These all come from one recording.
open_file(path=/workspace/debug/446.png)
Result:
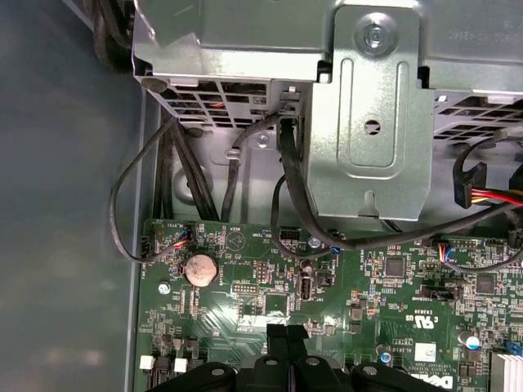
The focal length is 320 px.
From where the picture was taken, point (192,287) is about 20.8 centimeters away.
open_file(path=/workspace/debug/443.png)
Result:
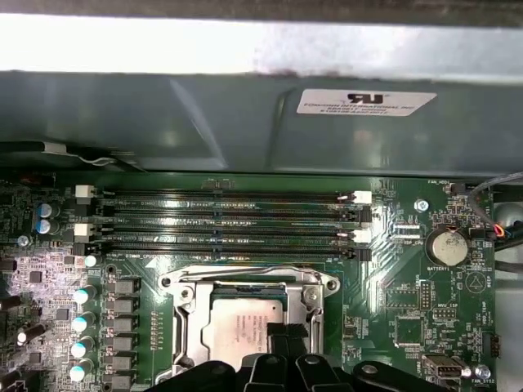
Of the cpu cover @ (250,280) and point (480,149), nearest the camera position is point (480,149).
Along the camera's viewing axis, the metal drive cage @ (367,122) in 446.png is 12.7 centimeters out.
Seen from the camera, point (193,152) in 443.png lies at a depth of 14.8 centimeters.
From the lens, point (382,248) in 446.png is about 20.6 centimeters away.
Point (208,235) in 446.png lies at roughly 20.8 centimeters from the camera.
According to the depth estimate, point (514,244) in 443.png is 19.7 centimeters from the camera.
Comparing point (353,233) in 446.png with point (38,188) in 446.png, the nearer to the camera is point (38,188) in 446.png.
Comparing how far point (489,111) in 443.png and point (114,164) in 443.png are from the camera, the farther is point (114,164) in 443.png.
